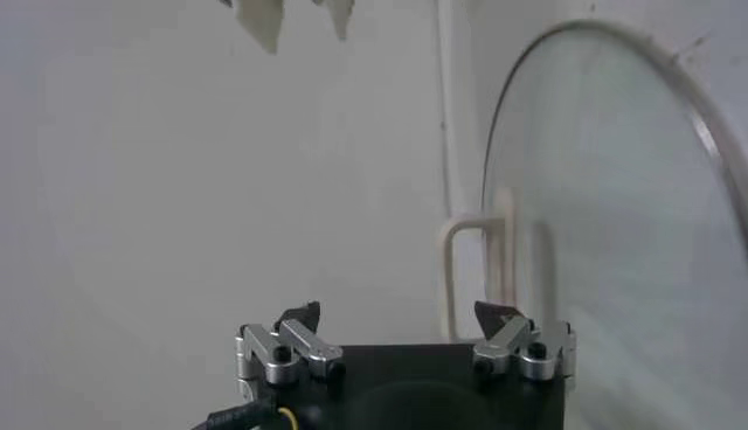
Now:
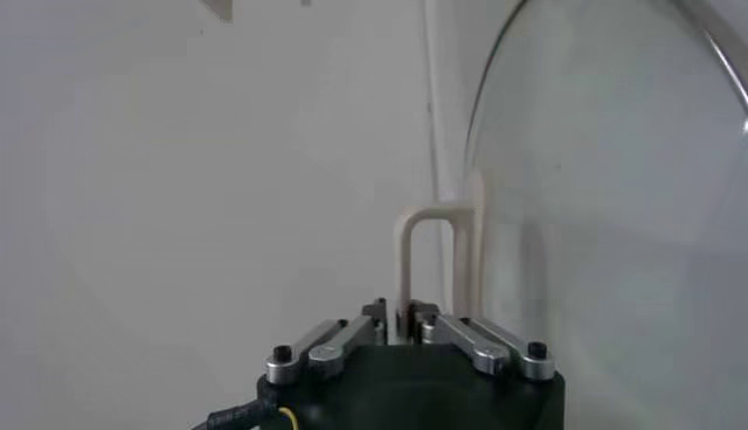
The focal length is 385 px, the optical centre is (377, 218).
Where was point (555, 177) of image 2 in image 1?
[562, 196]
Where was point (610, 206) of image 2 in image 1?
[608, 221]
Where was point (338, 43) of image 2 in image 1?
[359, 65]
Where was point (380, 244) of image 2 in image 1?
[393, 253]
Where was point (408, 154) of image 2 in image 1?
[422, 169]
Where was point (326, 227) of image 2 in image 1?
[343, 235]
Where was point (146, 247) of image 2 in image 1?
[173, 251]
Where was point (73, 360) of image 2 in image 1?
[99, 357]
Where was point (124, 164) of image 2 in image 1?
[155, 172]
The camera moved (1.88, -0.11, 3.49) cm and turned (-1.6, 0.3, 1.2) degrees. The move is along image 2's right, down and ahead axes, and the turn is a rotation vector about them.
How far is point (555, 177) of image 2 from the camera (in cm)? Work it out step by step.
In image 1: (562, 196)
Lens distortion: small
Without the rotation = (562, 196) rotated by (1.6, -0.3, -1.2) degrees = (559, 181)
Shift in x = 559 - 555 = 4 px, too small to triangulate
Depth by eye ≈ 18.5 cm
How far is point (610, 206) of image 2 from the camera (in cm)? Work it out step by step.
In image 1: (608, 221)
Lens distortion: small
Without the rotation = (608, 221) rotated by (1.6, -0.3, -1.2) degrees = (605, 205)
Shift in x = 605 - 610 = -5 px, too small to triangulate
Depth by eye ≈ 14.6 cm
